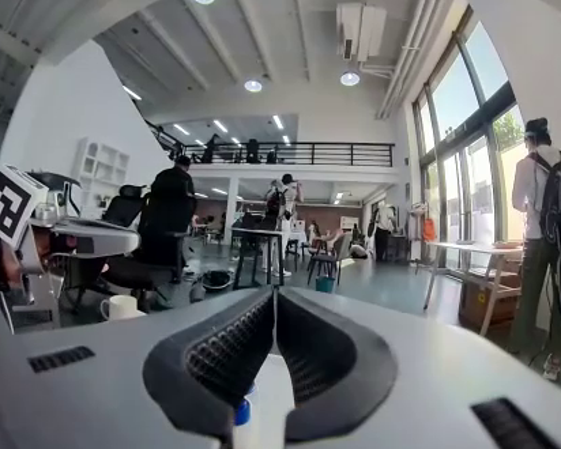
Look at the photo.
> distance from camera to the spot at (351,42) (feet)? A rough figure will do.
11 feet.
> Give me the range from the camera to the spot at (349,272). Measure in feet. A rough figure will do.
14 feet.
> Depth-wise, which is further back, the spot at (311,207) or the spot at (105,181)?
The spot at (311,207).
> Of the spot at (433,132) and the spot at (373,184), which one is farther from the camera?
The spot at (373,184).
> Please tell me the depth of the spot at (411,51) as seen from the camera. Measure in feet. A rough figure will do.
11 feet.
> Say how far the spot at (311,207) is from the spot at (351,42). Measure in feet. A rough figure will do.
20 feet.
